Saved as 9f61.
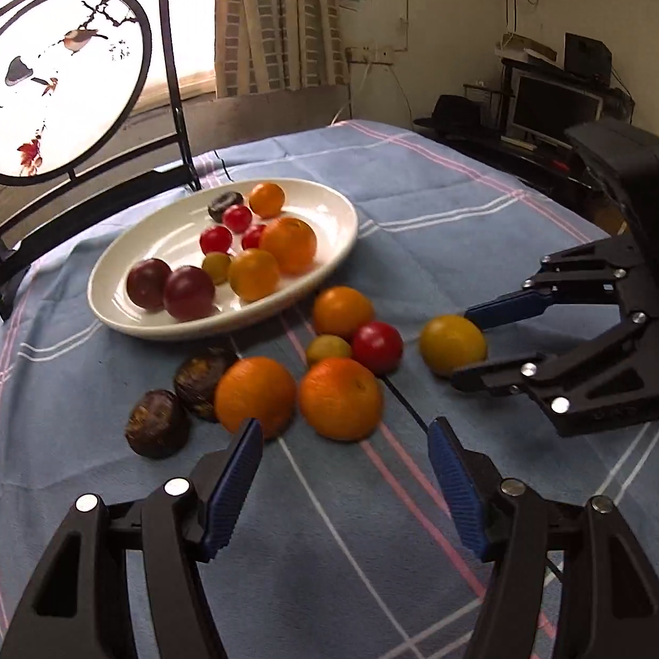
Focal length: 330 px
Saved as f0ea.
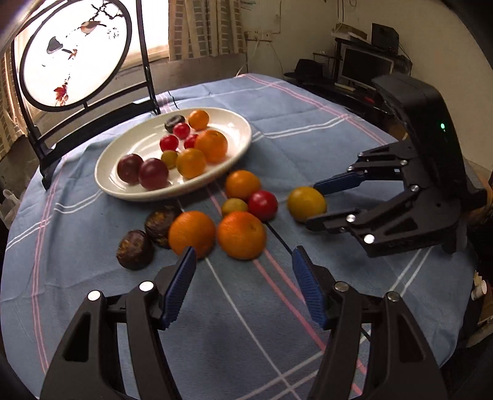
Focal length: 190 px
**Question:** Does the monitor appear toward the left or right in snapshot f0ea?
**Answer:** Right.

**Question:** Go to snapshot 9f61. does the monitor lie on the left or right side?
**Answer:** Right.

